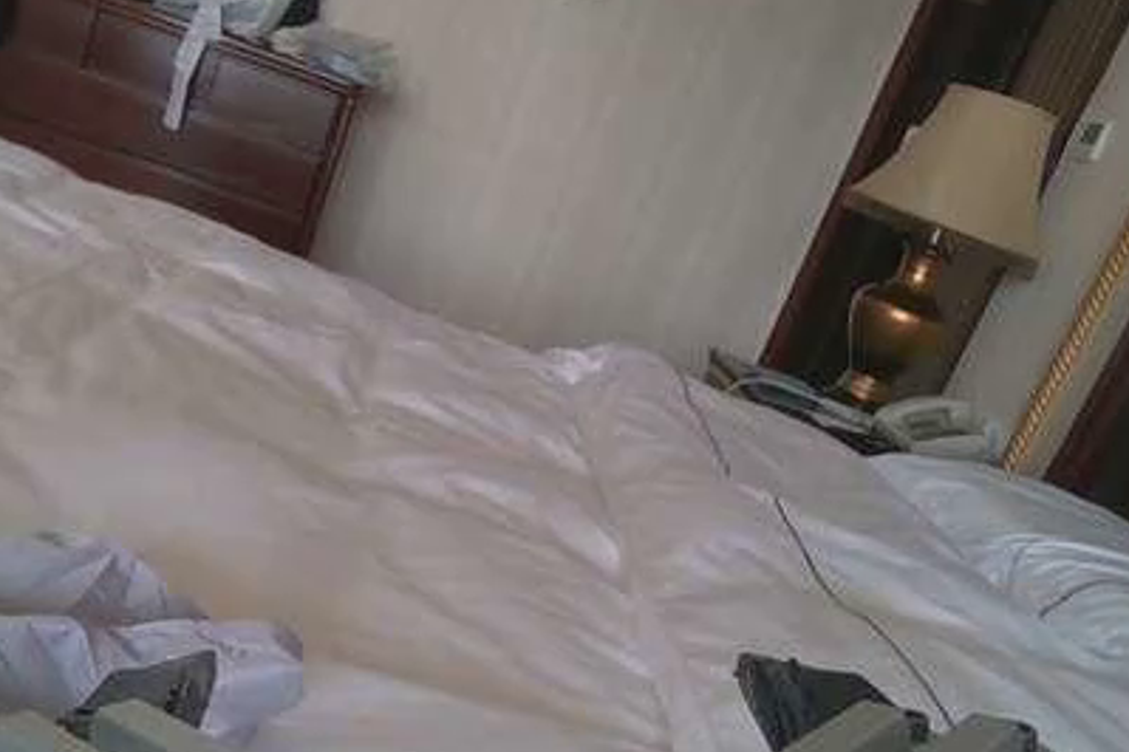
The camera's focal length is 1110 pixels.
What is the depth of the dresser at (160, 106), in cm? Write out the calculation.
True span ~ 100.7 cm
Endpoints: (2, 47), (335, 172)
Span in pixels = sqrt((335 - 2)**2 + (172 - 47)**2) = 356 px
Distance = focal length * true span / span in pixels = 1110 * 100.7 / 356 = 314.0 cm
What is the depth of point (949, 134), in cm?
233.5
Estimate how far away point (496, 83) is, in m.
3.618
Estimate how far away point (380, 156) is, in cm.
368.4
